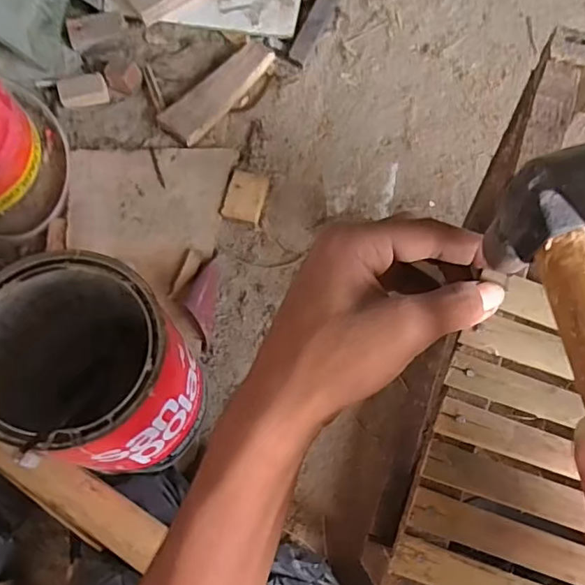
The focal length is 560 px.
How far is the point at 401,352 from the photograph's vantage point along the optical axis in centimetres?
22.7

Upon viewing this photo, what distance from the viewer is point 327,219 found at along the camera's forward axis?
62.8 cm

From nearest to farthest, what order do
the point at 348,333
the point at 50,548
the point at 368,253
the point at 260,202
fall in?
the point at 348,333 → the point at 368,253 → the point at 50,548 → the point at 260,202

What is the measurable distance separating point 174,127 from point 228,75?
0.293ft

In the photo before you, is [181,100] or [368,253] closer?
[368,253]

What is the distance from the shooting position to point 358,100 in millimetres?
679

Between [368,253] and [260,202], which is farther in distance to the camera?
[260,202]

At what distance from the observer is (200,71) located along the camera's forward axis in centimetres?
70.3

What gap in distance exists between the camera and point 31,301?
479 mm

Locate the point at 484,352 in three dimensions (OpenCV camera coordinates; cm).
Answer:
(9.3, 3.0, 25.8)

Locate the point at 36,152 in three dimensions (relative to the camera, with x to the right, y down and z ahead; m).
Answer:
(-0.272, -0.143, 0.676)

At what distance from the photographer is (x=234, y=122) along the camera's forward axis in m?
0.68

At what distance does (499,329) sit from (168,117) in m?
0.50

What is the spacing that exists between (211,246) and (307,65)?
24.2cm

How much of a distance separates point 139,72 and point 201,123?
0.09 metres

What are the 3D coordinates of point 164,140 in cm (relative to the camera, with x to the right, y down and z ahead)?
(-13.6, -15.9, 67.4)

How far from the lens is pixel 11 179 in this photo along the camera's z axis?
2.102 feet

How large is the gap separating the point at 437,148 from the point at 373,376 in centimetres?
47.9

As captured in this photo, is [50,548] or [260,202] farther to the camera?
[260,202]

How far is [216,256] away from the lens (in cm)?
62.2

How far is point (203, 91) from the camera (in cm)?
67.3

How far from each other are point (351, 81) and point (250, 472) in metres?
0.56

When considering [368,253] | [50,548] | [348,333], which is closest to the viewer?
[348,333]
